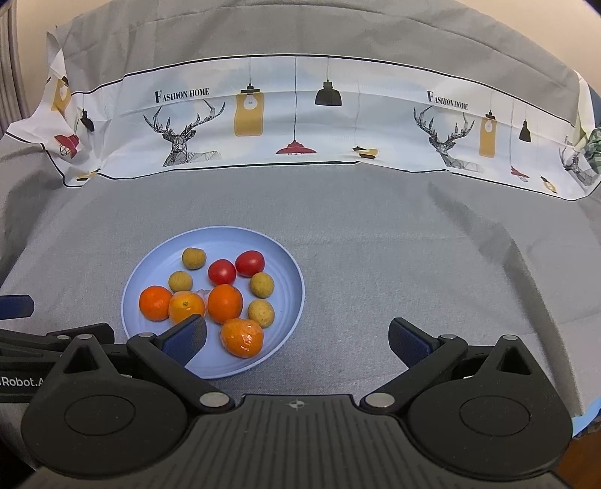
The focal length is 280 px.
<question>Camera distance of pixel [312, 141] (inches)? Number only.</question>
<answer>22.7</answer>
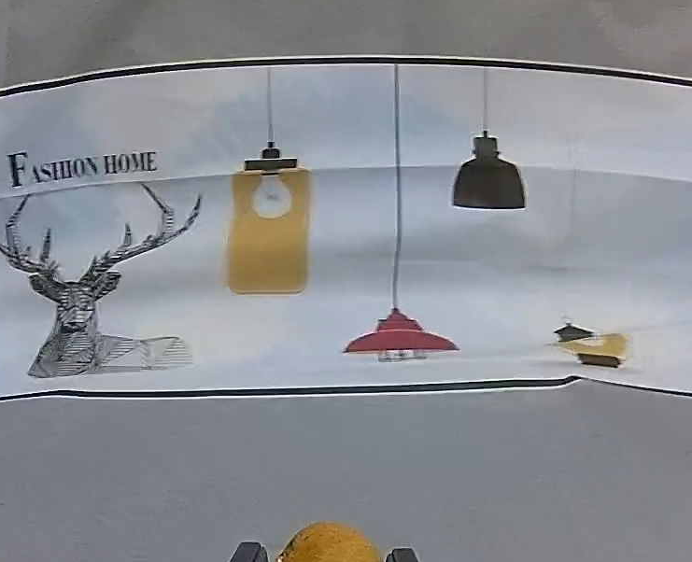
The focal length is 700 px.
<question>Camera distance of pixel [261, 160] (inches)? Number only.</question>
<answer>21.7</answer>
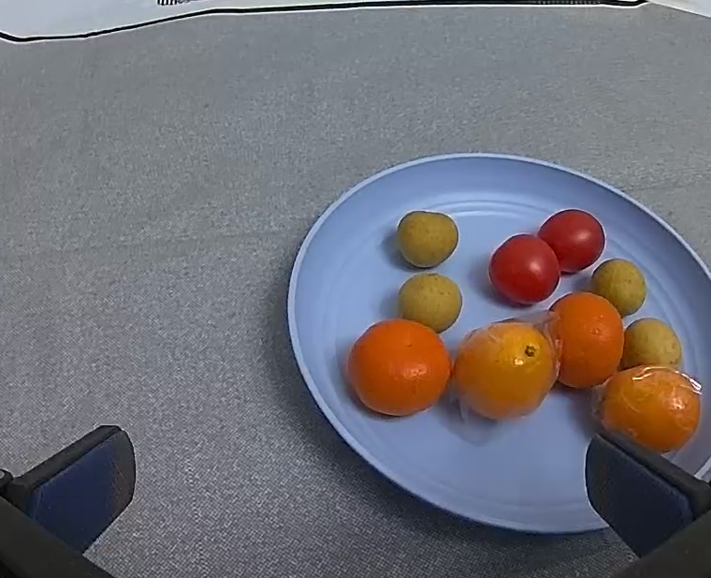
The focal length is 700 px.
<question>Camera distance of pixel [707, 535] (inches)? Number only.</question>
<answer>3.0</answer>
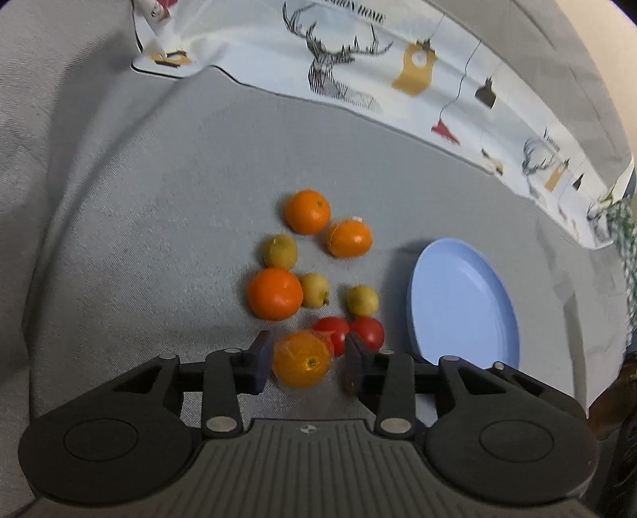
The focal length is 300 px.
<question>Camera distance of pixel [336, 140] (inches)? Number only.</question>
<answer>13.3</answer>
